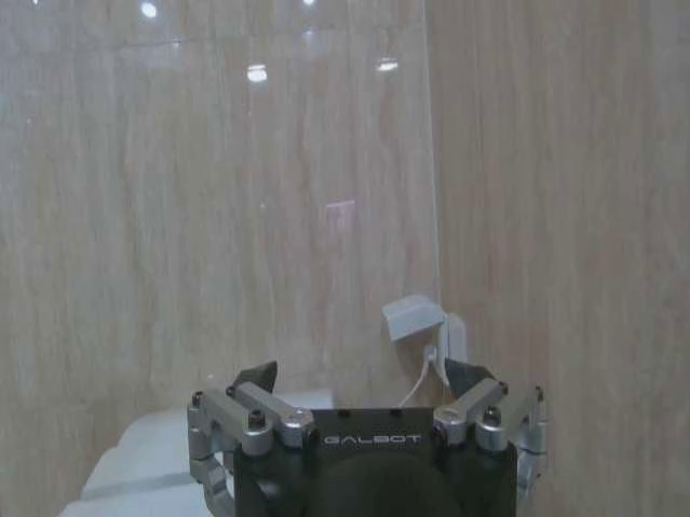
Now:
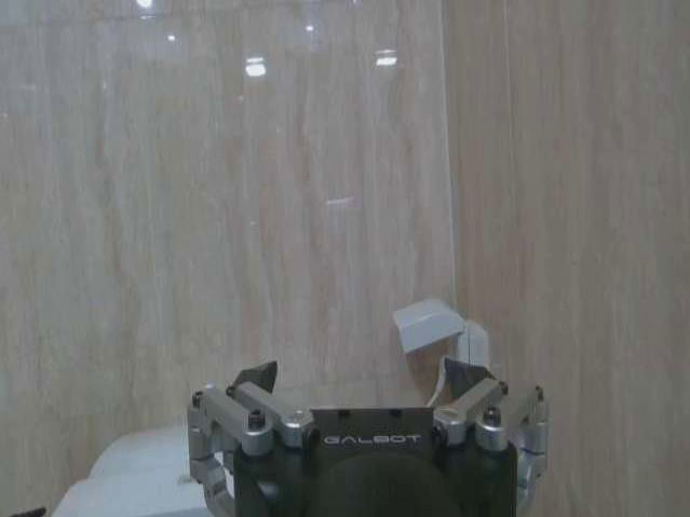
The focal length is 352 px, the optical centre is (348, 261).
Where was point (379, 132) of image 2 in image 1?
[371, 145]
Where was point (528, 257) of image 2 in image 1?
[494, 256]
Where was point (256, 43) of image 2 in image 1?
[261, 66]
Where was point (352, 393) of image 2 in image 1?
[347, 379]
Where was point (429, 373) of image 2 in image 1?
[416, 363]
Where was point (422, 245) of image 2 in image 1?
[410, 246]
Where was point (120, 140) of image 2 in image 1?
[140, 153]
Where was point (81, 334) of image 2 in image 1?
[105, 326]
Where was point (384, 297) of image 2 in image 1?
[376, 293]
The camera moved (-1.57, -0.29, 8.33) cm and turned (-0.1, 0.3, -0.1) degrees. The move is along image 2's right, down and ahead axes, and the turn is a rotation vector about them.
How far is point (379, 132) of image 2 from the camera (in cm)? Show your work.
In image 1: (371, 145)
Lens distortion: small, but non-square pixels can throw off triangulation
Depth by eye ≈ 72.6 cm
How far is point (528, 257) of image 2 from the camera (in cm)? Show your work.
In image 1: (494, 256)
Lens distortion: small
With the camera's turn undone = (494, 256) rotated by (0.1, -0.3, 0.1) degrees = (492, 256)
Parallax in x = 492 − 528 = -36 px
Pixels from centre = 492 − 348 = 144 px
Depth = (focal length × move right − pixels from centre × move ahead) ÷ parallax = (352 × (-1.57) − 144 × 8.33) ÷ (-36) = (-552.64 − 1199.52) ÷ (-36) = -1752.16 ÷ (-36) = 48.7 cm
